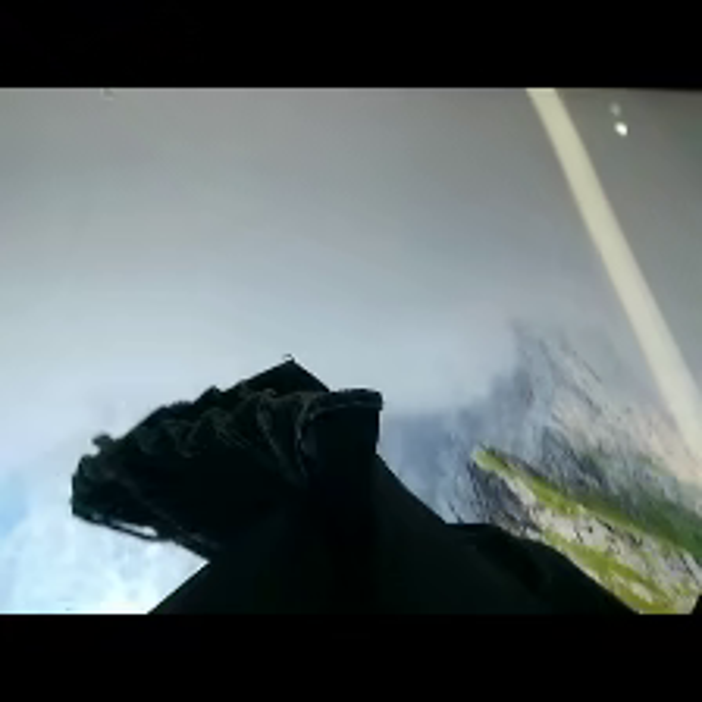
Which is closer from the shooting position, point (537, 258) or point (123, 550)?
point (123, 550)

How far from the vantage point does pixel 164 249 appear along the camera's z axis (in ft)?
1.871

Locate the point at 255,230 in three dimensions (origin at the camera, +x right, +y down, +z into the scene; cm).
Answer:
(-5.9, -10.6, 60.0)

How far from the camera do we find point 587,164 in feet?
2.415

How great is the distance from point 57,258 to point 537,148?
46.0cm

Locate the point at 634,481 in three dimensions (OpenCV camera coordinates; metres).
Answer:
(0.226, 0.088, 0.558)

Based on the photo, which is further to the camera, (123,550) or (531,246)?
(531,246)

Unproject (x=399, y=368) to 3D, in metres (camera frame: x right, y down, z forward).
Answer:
(0.052, 0.004, 0.559)

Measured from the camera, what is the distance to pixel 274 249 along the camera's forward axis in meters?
0.594

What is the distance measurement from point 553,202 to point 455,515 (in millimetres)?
336

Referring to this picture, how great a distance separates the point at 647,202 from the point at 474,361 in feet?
0.947

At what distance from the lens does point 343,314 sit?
57.4 cm

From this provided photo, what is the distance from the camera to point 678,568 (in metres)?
0.524

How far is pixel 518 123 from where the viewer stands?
2.448 ft

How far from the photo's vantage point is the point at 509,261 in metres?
0.642

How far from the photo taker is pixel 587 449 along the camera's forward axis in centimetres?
56.1

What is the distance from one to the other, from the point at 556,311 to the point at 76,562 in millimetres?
415

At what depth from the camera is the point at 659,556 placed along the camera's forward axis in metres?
0.527

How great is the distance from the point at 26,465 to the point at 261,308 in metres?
0.197

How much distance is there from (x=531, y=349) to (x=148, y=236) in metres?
0.311
